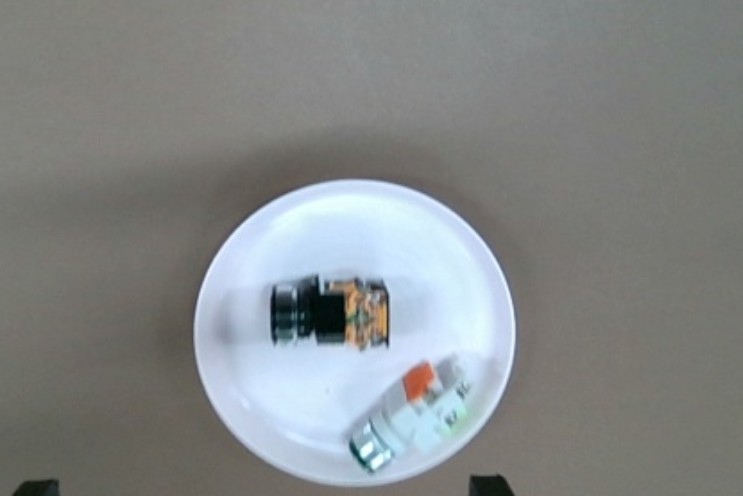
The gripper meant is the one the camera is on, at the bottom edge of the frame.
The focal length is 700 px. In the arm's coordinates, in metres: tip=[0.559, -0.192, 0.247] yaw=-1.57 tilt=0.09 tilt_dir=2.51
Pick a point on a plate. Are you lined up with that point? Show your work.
Plate: at (292, 400)
Where the gripper would land: (310, 259)
Offset right in the image ≈ -0.012 m
Offset up in the image ≈ -0.089 m
Image right, in the arm's axes = (cos(yaw), sin(yaw)) = (cos(-1.57), sin(-1.57)) = (0.001, -1.000)
Image up, in the arm's axes = (-sin(yaw), cos(yaw)) = (1.000, 0.001)
Move = offset right × image right + offset up × image up = -0.012 × (0.001, -1.000) + (-0.089) × (1.000, 0.001) = (-0.089, 0.012) m
New position = tip + move = (0.559, -0.192) + (-0.089, 0.012) = (0.470, -0.180) m
Distance to move = √((-0.089)² + 0.012²) = 0.090 m
Lined up (within 0.02 m)? 0.090 ≥ 0.02, so no
